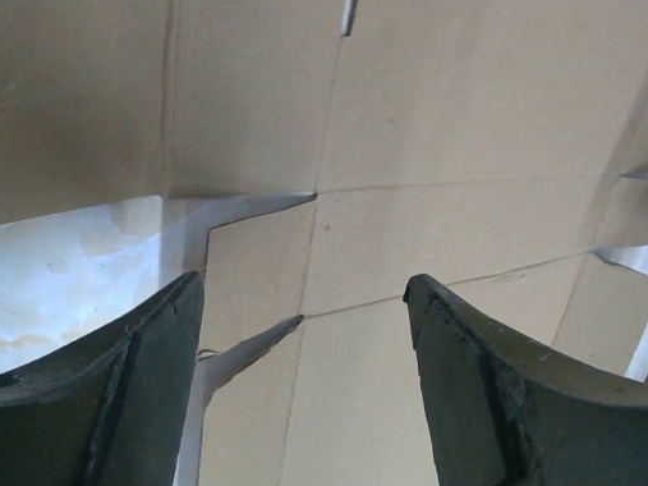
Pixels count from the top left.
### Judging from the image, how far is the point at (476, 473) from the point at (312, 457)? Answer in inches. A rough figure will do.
8

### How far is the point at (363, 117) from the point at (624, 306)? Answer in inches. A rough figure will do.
12

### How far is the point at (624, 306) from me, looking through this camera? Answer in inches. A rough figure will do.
15

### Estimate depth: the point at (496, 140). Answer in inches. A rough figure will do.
10

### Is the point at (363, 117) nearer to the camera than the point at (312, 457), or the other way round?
point at (363, 117)

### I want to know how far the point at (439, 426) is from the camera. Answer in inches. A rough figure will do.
5

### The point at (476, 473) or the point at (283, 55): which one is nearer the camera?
point at (476, 473)

